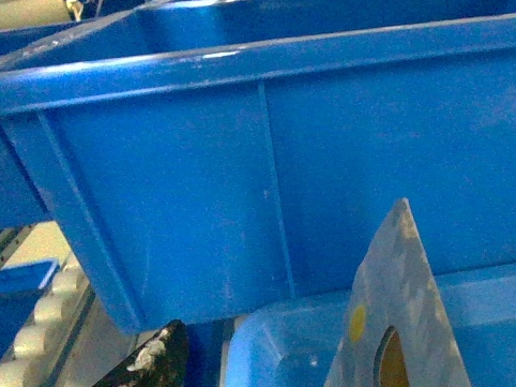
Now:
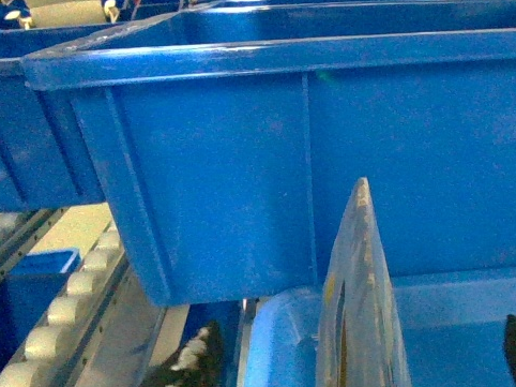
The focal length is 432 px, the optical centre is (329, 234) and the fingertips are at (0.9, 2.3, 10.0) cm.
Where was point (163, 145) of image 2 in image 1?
[113, 167]
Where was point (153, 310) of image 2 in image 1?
[124, 337]
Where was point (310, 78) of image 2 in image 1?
[269, 85]
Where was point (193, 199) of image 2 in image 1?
[154, 221]
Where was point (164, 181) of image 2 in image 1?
[119, 204]
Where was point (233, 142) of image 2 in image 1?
[190, 158]
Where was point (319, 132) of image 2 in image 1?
[285, 140]
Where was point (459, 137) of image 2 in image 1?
[438, 131]
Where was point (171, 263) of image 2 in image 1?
[138, 290]
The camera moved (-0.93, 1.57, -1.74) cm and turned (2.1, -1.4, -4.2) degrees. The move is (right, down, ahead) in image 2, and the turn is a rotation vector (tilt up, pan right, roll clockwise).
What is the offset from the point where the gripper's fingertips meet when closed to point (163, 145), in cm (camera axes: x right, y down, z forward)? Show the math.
In image 1: (113, 167)
Lens distortion: small
Without the rotation = (113, 167) rotated by (-2.1, 1.4, 4.2) degrees = (132, 169)
Parallax in x = 132 − 163 = -31 px
Pixels from centre = 132 − 329 = -197 px
Depth = (focal length × move right − pixels from centre × move ahead) ÷ parallax = (432 × (-0.93) − (-197) × (-1.74)) ÷ (-31) = (-401.76 − 342.78) ÷ (-31) = -744.54 ÷ (-31) = 24.0 cm
Right of the camera = (x − centre x) × depth ÷ focal length = (163 − 329) × 24.0 ÷ 432 = -9.2 cm
Down from the camera = (y − centre y) × depth ÷ focal length = (145 − 234) × 24.0 ÷ 432 = -4.9 cm
Offset = (right, down, depth) − fingertips = (-9.2, -4.9, 24.0) − (0.9, 2.3, 10.0) = (-10.1, -7.2, 14.0) cm
Is that point where the fingertips would close? no
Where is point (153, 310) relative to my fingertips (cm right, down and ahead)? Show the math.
In image 1: (124, 337)
Lens distortion: small
Without the rotation = (124, 337) rotated by (-2.1, 1.4, 4.2) degrees = (128, 338)
Parallax in y = 338 − 310 = 28 px
Pixels from centre = 338 − 234 = 104 px
Depth = (focal length × move down − pixels from centre × move ahead) ÷ parallax = (432 × 1.57 − 104 × (-1.74)) ÷ 28 = (678.24 − (-180.96)) ÷ 28 = 859.2 ÷ 28 = 30.7 cm
Right of the camera = (x − centre x) × depth ÷ focal length = (153 − 329) × 30.7 ÷ 432 = -12.5 cm
Down from the camera = (y − centre y) × depth ÷ focal length = (310 − 234) × 30.7 ÷ 432 = 5.4 cm
Offset = (right, down, depth) − fingertips = (-12.5, 5.4, 30.7) − (0.9, 2.3, 10.0) = (-13.4, 3.1, 20.7) cm
Is that point where the fingertips would close? no
